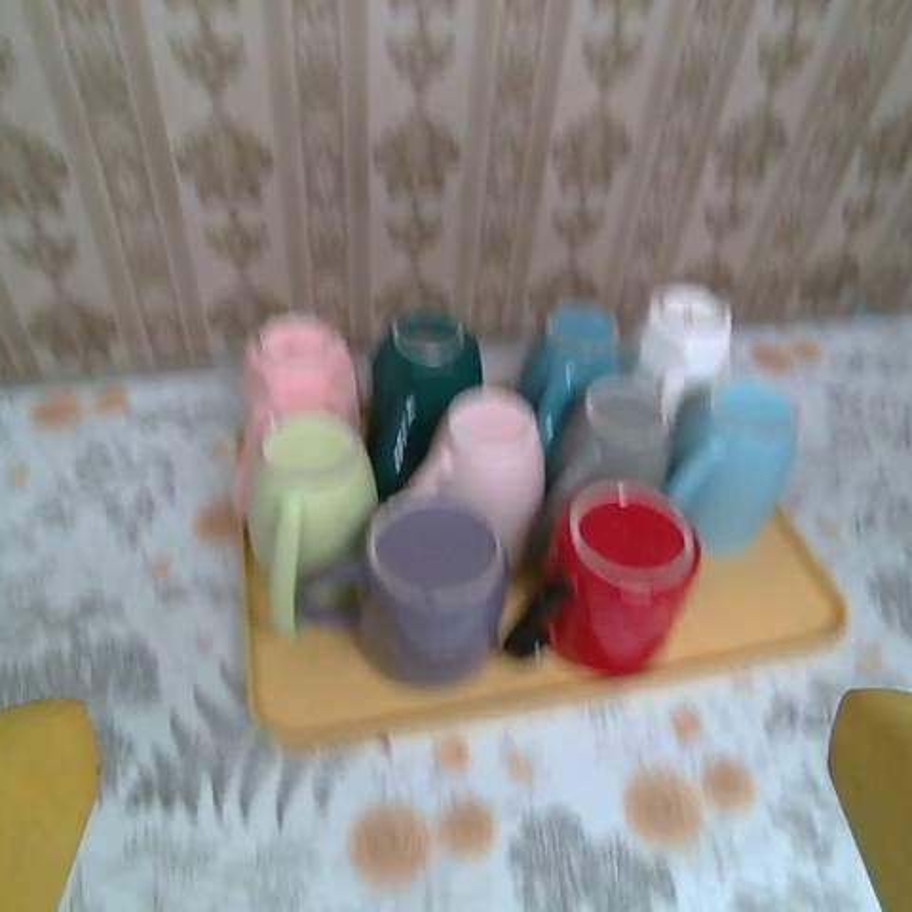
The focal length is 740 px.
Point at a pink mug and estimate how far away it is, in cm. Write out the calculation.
Location: (485, 460)
Edges: (435, 438), (542, 495)
Apparent size = √((542 - 435)² + (495 - 438)²) = 121 px
True size ≈ 7.5 cm
Depth = focal length × true size / apparent size = 740 × 7.5 / 121 = 45.9 cm
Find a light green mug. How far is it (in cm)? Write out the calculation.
Location: (312, 502)
Edges: (274, 628), (336, 417)
Apparent size = √((336 - 274)² + (628 - 417)²) = 220 px
True size ≈ 12.5 cm
Depth = focal length × true size / apparent size = 740 × 12.5 / 220 = 42.0 cm
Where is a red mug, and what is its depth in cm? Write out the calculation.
Location: (624, 555)
Edges: (577, 664), (651, 491)
Apparent size = √((651 - 577)² + (664 - 491)²) = 188 px
True size ≈ 11.1 cm
Depth = focal length × true size / apparent size = 740 × 11.1 / 188 = 43.7 cm
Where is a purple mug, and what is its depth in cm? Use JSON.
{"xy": [430, 574], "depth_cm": 38.4}
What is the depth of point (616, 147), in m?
0.59
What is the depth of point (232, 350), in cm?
65.2
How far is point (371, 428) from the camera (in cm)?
51.9
